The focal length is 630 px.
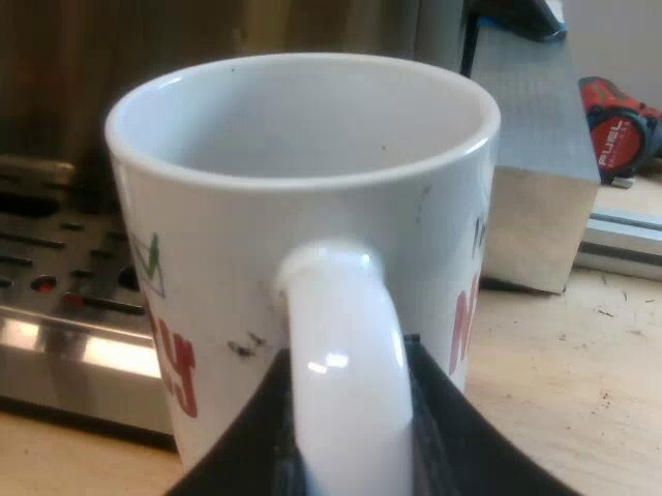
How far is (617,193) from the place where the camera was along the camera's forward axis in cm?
49.7

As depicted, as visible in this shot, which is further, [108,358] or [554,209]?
[554,209]

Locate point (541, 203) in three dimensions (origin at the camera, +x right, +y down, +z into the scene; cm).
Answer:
(11.1, -3.1, 35.0)

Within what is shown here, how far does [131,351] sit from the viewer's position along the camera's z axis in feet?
0.828

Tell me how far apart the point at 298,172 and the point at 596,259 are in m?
0.283

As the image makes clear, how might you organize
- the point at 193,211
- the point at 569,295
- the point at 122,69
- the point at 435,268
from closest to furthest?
the point at 193,211 → the point at 435,268 → the point at 122,69 → the point at 569,295

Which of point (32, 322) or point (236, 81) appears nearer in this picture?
point (236, 81)

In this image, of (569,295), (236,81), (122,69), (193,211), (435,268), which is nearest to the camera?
(193,211)

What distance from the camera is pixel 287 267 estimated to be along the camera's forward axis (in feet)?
0.362

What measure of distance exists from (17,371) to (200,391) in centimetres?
15.2

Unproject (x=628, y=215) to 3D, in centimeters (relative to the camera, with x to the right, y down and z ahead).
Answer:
(18.7, -2.9, 41.4)

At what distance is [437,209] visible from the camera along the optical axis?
4.95 inches

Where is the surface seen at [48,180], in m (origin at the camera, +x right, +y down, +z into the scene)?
(-0.161, -0.044, 0.351)

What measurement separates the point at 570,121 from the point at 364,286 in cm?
36.1

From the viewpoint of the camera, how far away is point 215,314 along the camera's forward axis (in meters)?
0.123

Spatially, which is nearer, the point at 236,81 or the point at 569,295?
the point at 236,81

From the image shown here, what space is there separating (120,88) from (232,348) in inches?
9.54

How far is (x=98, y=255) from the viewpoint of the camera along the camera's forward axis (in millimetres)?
307

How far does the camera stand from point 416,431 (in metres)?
0.084

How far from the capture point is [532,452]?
0.978 ft

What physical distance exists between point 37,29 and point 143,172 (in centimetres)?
24.2

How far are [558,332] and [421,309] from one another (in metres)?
0.256

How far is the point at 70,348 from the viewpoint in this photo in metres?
0.254
